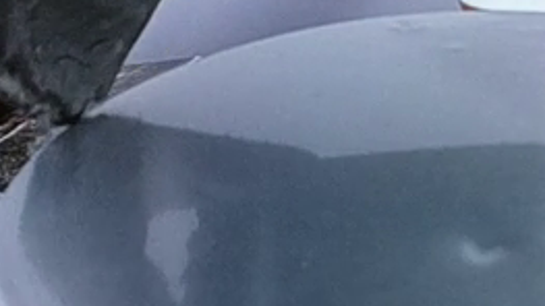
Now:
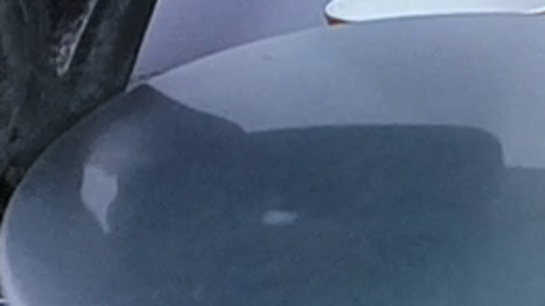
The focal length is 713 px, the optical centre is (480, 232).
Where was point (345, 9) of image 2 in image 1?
out of view
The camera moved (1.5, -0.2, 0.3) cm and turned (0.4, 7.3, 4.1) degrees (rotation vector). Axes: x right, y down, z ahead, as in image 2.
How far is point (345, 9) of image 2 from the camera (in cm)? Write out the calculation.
Match in image 1: out of view, so can't triangulate
Estimated depth ≈ 34.1 cm
